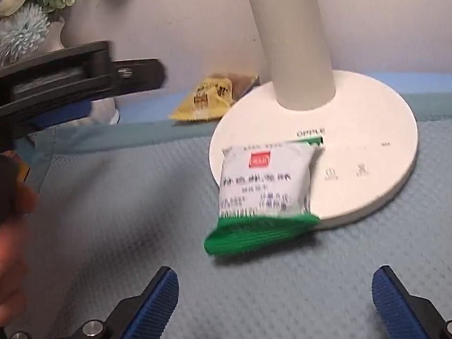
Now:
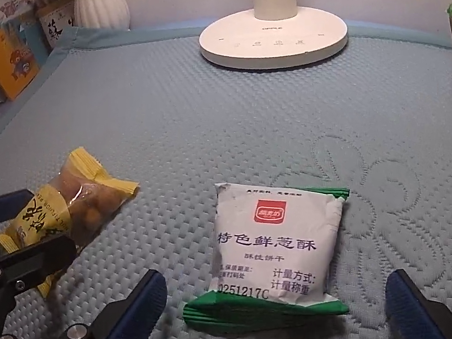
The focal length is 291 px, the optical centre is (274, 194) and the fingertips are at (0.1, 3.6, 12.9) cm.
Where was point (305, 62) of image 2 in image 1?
[376, 207]
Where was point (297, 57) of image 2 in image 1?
[367, 207]
